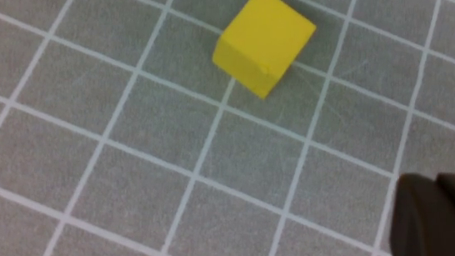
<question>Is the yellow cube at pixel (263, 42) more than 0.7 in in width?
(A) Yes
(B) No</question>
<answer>(A) Yes</answer>
